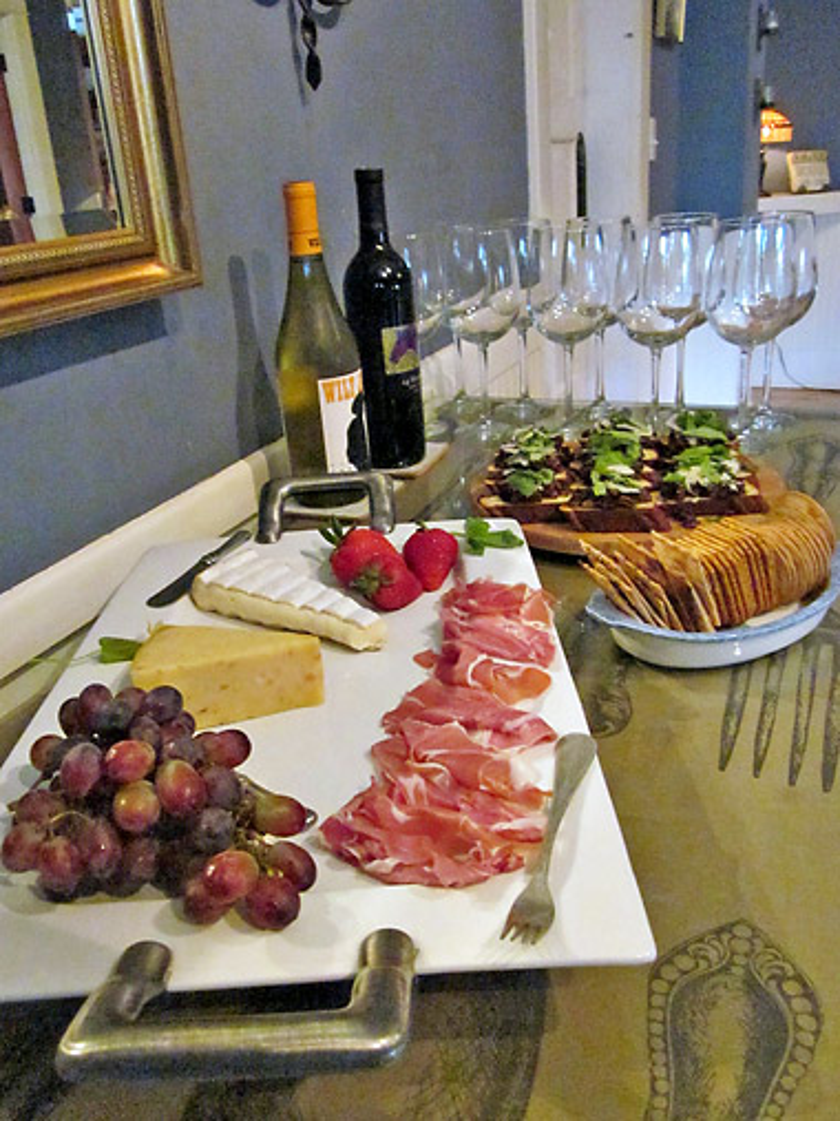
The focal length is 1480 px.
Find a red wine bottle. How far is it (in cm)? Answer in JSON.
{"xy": [385, 332], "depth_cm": 141.3}
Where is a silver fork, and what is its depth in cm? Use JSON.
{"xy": [562, 794], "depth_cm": 87.8}
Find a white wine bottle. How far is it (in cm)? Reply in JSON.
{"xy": [317, 354], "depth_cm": 138.6}
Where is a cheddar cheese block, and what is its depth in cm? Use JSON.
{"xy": [231, 671], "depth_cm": 96.5}
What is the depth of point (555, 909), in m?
0.812
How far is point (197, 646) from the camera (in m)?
0.974
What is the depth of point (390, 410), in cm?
143.8
